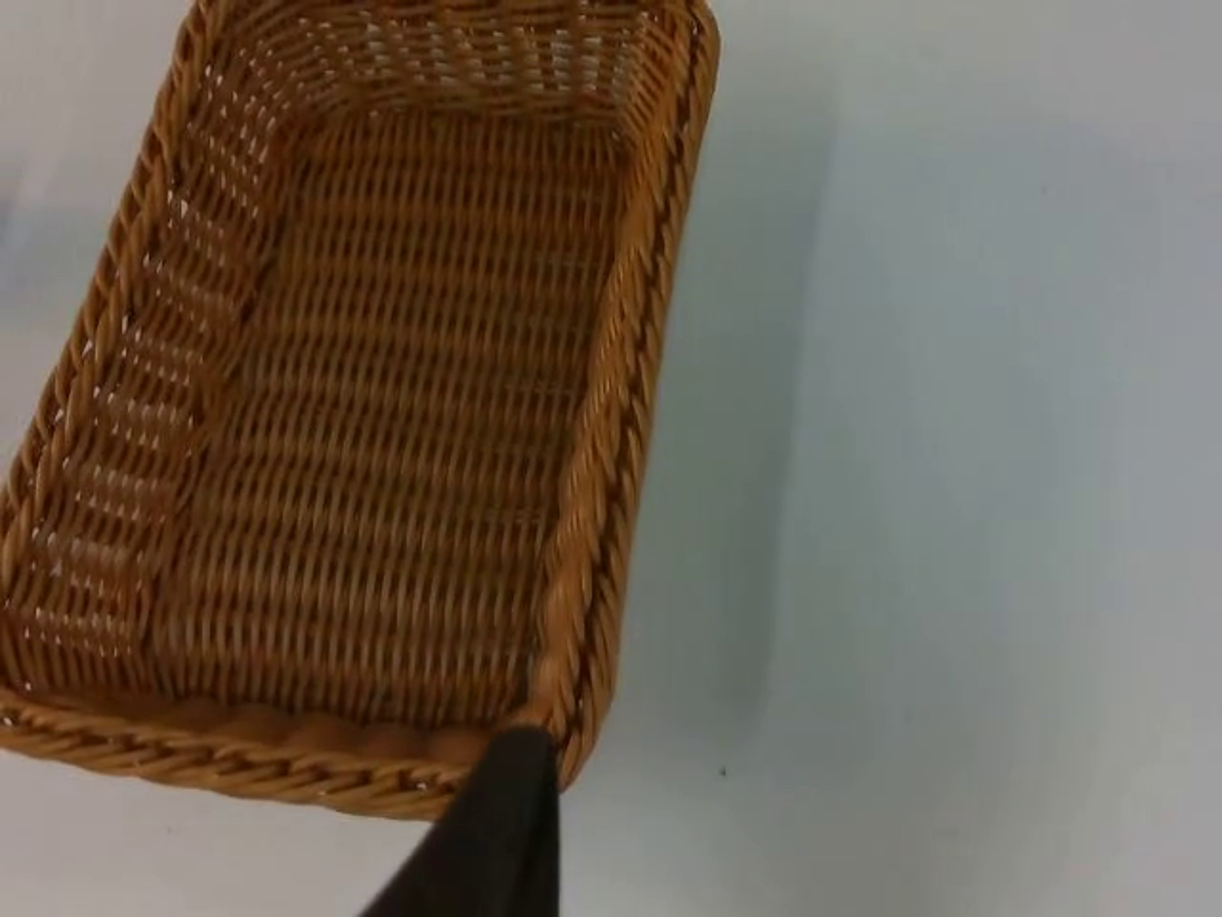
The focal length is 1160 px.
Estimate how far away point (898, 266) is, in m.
0.441
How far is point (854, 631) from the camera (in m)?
0.391
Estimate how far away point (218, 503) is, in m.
0.403
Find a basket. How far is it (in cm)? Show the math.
Position in the image: (319, 495)
Edges: (71, 332), (648, 428)
Apparent size = √((648 − 71)² + (428 − 332)²) = 585 px
Real size ≈ 18.8 cm
Depth = focal length × real size / apparent size = 1160 × 18.8 / 585 = 37.3 cm
